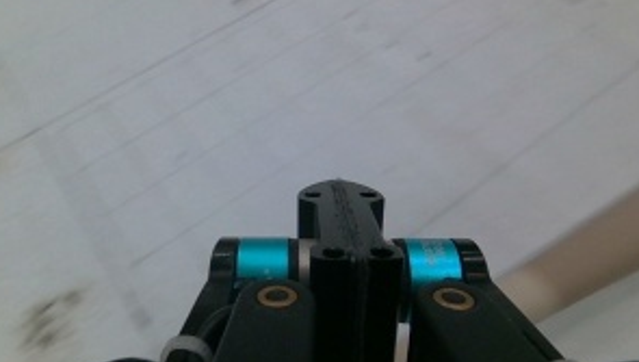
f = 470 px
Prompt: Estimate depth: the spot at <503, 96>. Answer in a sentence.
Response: The camera is 18.1 cm from the spot at <503, 96>.

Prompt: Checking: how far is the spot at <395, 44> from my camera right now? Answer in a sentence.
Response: I'd estimate 19.8 cm.

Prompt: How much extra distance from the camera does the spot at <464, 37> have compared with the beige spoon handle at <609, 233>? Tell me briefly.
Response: 4.9 cm more distance.

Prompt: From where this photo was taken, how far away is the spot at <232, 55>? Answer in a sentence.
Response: The depth is 19.8 cm.

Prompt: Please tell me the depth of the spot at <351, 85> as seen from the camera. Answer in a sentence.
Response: I'd say 18.6 cm.

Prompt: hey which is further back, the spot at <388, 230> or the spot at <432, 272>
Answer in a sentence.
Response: That's the spot at <388, 230>.

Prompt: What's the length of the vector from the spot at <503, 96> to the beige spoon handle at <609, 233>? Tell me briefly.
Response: Close to 6.1 cm.

